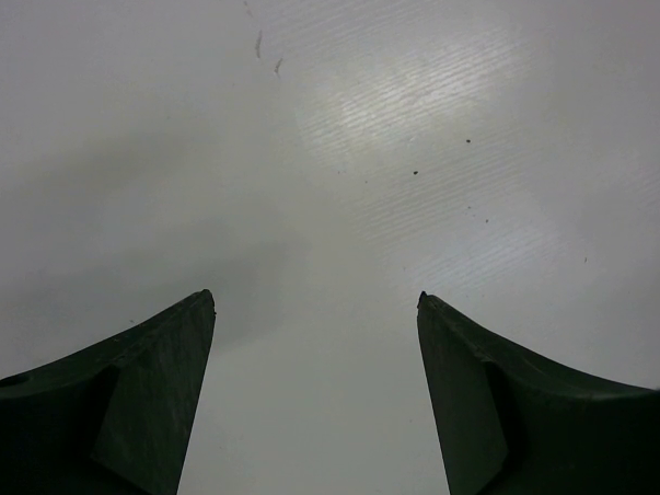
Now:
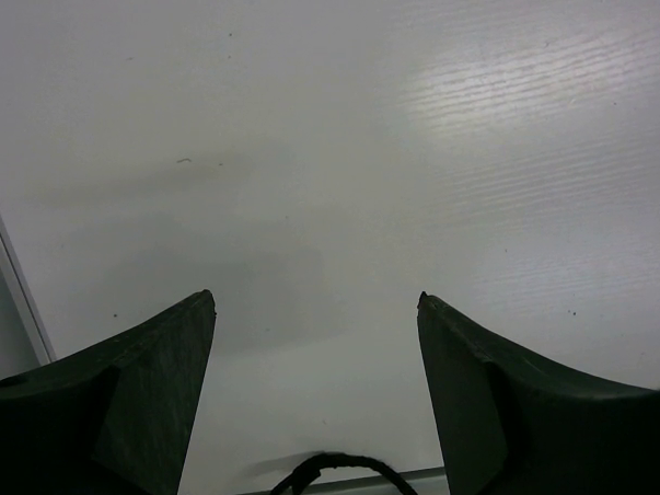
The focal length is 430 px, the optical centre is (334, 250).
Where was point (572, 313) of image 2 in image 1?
hidden
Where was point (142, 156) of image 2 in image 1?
hidden
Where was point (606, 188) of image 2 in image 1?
hidden
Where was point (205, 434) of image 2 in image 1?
out of view
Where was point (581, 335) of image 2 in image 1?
hidden
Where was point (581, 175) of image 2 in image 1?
hidden
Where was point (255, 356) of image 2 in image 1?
out of view
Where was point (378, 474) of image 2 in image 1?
out of view
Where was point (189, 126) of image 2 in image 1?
hidden
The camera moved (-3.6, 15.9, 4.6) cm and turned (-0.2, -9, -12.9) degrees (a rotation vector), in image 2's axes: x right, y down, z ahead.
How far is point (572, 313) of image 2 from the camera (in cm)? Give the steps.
Match in image 1: hidden, so can't triangulate
Estimated depth: about 31.0 cm
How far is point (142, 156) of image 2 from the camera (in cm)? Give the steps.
Match in image 1: hidden, so can't triangulate
Estimated depth: about 29.0 cm
